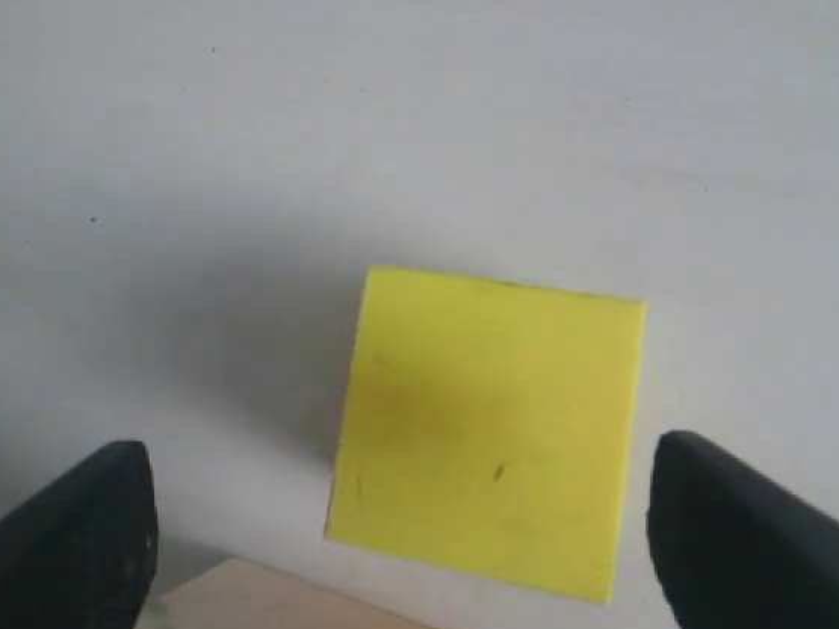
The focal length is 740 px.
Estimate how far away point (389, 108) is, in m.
0.234
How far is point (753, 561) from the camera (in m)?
0.090
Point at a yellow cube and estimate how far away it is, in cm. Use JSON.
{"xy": [481, 463], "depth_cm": 15.4}
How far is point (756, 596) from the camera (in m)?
0.090
